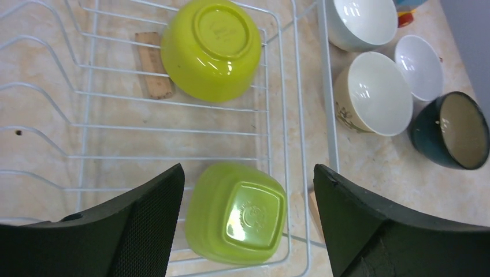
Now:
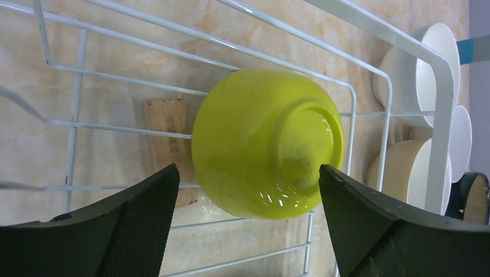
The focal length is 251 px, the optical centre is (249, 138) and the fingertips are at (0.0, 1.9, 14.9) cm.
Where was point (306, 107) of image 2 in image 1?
[217, 7]
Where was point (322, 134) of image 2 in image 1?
[235, 26]
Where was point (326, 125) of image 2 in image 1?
[237, 21]
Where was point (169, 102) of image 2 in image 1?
[148, 33]
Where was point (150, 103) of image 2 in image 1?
[137, 34]
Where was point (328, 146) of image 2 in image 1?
[241, 34]
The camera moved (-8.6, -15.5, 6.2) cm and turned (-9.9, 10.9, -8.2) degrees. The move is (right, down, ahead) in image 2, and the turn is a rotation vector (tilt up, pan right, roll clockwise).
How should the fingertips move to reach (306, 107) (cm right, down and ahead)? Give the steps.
In image 1: (217, 7)
Lens distortion: small
Corrected for the turn = (217, 7) rotated by (9.9, -10.9, 8.2) degrees = (186, -69)
Disparity in y = -69 - 107 = -176 px
Pixels from centre = -69 - 138 = -207 px
Depth = (focal length * move down - pixels from centre * move ahead) / disparity = (251 * (-15.5) - (-207) * 6.2) / (-176) = (-3890.5 - (-1283.4)) / (-176) = -2607.1 / (-176) = 14.8 cm
Right of the camera = (x - centre x) * depth / focal length = (306 - 249) * 14.8 / 251 = 3.4 cm
Down from the camera = (y - centre y) * depth / focal length = (107 - 138) * 14.8 / 251 = -1.8 cm
From the fingertips = (right, down, depth) - fingertips = (3.4, -1.8, 14.8) - (0.0, 1.9, 14.9) = (3.4, -3.7, -0.1) cm
Between the fingers? no
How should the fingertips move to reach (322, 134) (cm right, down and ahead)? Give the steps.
In image 1: (235, 26)
Lens distortion: small
Corrected for the turn = (235, 26) rotated by (9.9, -10.9, 8.2) degrees = (204, -39)
Disparity in y = -39 - 134 = -173 px
Pixels from centre = -39 - 138 = -177 px
Depth = (focal length * move down - pixels from centre * move ahead) / disparity = (251 * (-15.5) - (-177) * 6.2) / (-173) = (-3890.5 - (-1097.4)) / (-173) = -2793.1 / (-173) = 16.1 cm
Right of the camera = (x - centre x) * depth / focal length = (322 - 249) * 16.1 / 251 = 4.7 cm
Down from the camera = (y - centre y) * depth / focal length = (134 - 138) * 16.1 / 251 = -0.3 cm
From the fingertips = (right, down, depth) - fingertips = (4.7, -0.3, 16.1) - (0.0, 1.9, 14.9) = (4.7, -2.2, 1.2) cm
Between the fingers? no
